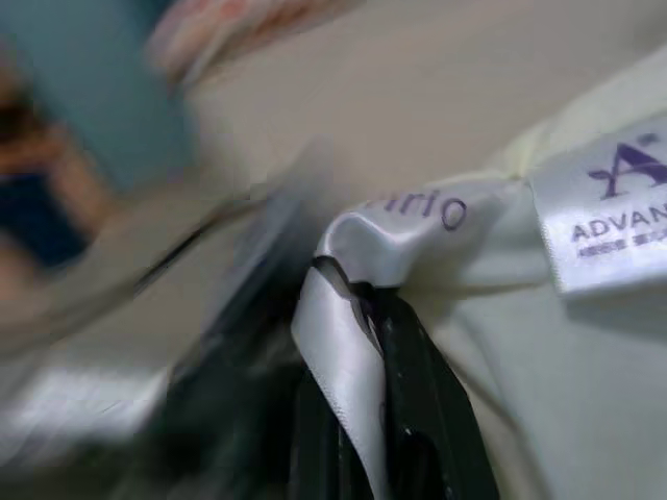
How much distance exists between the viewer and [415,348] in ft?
0.26

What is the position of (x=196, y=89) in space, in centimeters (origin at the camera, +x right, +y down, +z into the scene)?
(-29.1, -33.4, 88.9)

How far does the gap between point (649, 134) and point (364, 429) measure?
78 millimetres

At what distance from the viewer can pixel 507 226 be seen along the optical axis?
92 millimetres

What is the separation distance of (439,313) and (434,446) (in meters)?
0.05

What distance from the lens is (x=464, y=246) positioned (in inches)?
3.77

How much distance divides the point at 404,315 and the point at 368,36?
93.3 centimetres

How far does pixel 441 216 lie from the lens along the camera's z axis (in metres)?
0.09

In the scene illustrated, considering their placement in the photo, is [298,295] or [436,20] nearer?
[298,295]

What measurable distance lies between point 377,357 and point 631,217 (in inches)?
2.07

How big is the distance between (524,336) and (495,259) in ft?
0.06

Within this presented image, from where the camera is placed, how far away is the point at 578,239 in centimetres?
8.3

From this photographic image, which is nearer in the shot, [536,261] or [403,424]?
[403,424]

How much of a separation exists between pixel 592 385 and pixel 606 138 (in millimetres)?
52

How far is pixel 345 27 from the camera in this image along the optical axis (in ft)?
2.89

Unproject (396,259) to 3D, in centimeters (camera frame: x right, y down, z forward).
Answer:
(1.3, 0.3, 8.4)

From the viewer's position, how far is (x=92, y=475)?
8.9cm

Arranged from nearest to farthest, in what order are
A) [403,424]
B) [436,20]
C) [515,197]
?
[403,424] < [515,197] < [436,20]

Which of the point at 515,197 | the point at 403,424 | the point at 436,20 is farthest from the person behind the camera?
the point at 436,20

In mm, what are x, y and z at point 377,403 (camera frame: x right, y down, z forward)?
(8, 27, 72)

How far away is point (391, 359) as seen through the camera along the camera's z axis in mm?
77

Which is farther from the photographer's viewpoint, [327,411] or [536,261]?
[536,261]

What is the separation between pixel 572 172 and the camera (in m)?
0.09
